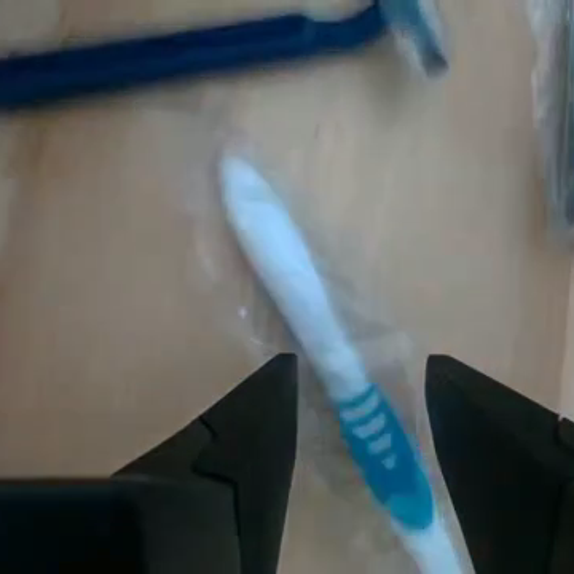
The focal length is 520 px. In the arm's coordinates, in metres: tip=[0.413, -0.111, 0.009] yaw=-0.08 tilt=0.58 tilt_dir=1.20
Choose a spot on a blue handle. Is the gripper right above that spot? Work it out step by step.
Blue handle: pixel (385, 453)
Spot straight below the gripper: (360, 382)
Error right in the picture ≈ 0.005 m
Error up in the picture ≈ -0.015 m
Picture right, in the arm's axes = (cos(yaw), sin(yaw)) = (cos(-0.08), sin(-0.08)) = (0.997, -0.080)
Picture up, in the arm's axes = (-sin(yaw), cos(yaw)) = (0.080, 0.997)
Move = error right × picture right + error up × picture up = 0.005 × (0.997, -0.080) + (-0.015) × (0.080, 0.997) = (0.004, -0.015) m
Goal = tip + move = (0.413, -0.111) + (0.004, -0.015) = (0.417, -0.126) m
Length of the move = √(0.004² + (-0.015)²) = 0.016 m
Lined up (within 0.02 m)? 0.016 < 0.02, so yes
